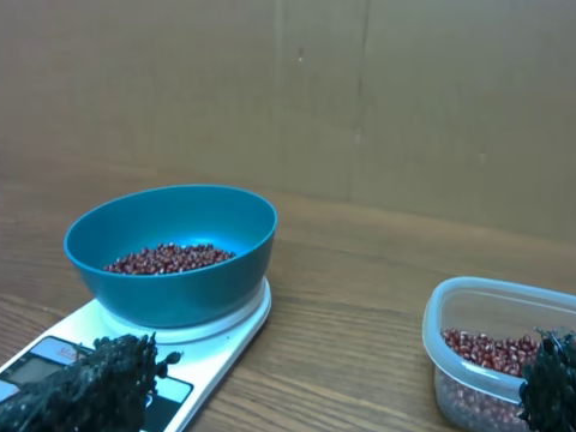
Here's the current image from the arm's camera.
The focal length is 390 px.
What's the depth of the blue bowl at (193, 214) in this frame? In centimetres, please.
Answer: 41.0 centimetres.
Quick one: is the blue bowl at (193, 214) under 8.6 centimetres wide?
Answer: No.
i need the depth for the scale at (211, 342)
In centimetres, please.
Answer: 31.8 centimetres.
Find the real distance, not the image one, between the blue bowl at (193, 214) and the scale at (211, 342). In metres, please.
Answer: 0.149 metres.
